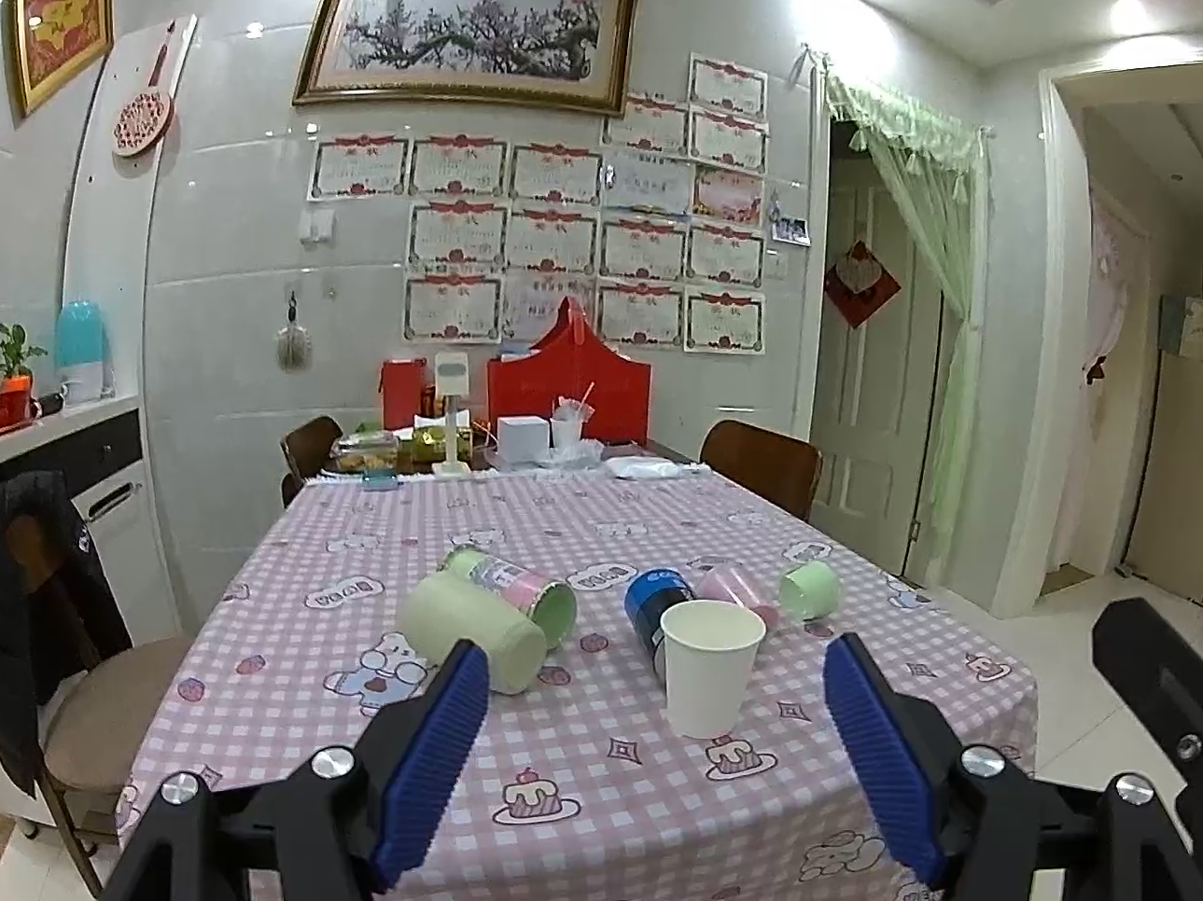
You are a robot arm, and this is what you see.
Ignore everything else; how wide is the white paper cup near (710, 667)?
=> roughly 6.0 centimeters
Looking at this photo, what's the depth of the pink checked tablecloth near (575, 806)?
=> roughly 32.5 centimeters
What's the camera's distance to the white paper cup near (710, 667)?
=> roughly 37.3 centimeters
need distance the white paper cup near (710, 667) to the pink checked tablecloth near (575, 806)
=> roughly 12.9 centimeters
